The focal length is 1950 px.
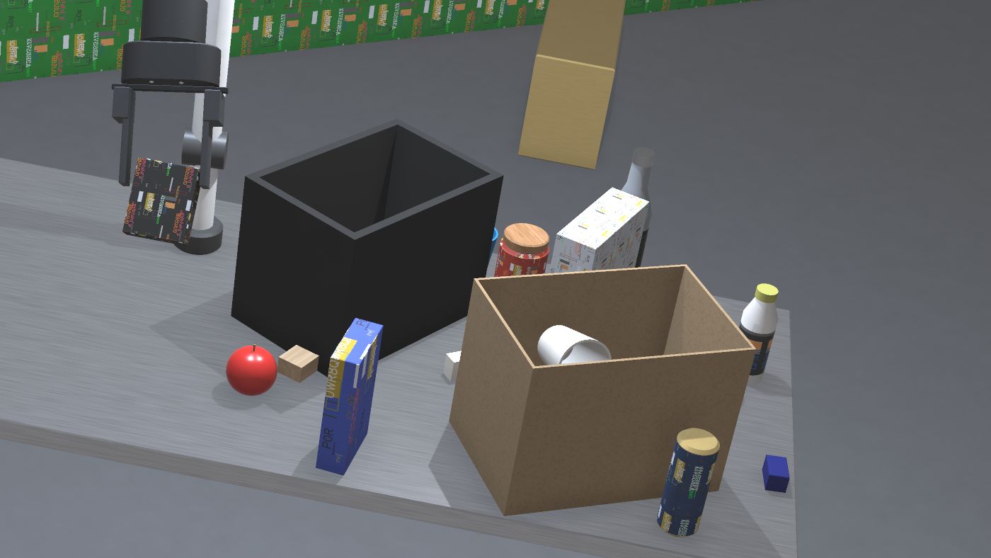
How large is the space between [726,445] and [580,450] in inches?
8.18

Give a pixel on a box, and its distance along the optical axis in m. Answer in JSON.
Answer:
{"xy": [162, 202], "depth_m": 2.204}

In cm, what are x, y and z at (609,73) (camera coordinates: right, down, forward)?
(29.2, -52.4, 499.3)

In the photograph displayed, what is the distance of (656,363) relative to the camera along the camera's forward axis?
235.1cm

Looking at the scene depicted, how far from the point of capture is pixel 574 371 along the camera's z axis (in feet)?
7.579

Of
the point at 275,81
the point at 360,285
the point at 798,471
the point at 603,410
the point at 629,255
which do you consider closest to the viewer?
the point at 603,410

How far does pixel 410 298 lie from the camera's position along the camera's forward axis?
2.639 metres

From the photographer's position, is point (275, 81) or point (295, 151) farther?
point (275, 81)

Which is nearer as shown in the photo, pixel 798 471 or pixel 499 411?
pixel 499 411

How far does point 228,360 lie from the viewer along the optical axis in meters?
2.515

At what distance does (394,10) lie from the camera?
5.591 meters

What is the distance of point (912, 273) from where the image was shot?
4921 mm

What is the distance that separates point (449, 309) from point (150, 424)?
1.603ft

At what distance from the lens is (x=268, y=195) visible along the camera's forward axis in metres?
2.554

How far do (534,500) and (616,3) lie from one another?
3148 millimetres

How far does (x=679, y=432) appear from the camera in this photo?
237.9 centimetres

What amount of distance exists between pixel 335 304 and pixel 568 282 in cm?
30.7

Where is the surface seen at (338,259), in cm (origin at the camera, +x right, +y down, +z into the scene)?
(-20.1, -2.5, 250.6)
